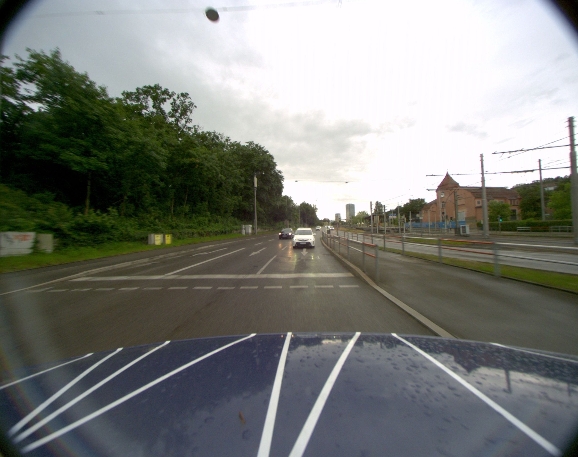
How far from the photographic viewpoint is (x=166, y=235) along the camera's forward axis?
57.6 ft

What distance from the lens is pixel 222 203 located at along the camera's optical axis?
36152 mm

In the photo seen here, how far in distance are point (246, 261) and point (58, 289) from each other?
6565 mm

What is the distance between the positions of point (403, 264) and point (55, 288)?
12.6 metres

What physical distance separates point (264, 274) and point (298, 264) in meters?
2.15

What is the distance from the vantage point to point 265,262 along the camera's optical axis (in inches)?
401

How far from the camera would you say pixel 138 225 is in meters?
18.8

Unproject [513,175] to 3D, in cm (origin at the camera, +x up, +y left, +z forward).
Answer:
(415, -1682, 1527)

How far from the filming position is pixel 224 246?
19201 millimetres

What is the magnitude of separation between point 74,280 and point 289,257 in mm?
9040

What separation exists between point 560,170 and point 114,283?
1083 inches

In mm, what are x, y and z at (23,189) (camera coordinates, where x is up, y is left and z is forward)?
(2978, 19177, 14588)

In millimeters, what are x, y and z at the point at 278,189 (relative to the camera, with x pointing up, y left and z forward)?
(9921, 2879, 49350)

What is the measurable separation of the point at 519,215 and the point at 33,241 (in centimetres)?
7677

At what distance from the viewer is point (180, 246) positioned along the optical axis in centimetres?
1729

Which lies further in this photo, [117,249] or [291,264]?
[117,249]

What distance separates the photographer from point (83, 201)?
1926 cm

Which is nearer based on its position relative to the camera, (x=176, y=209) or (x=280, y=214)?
(x=176, y=209)

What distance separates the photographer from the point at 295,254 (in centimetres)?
1285

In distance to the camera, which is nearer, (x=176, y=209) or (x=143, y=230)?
(x=143, y=230)

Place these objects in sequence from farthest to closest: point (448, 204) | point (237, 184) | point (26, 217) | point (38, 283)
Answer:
point (448, 204), point (237, 184), point (26, 217), point (38, 283)

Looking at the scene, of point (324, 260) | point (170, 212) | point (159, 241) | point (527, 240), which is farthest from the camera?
point (170, 212)

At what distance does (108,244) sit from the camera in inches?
551
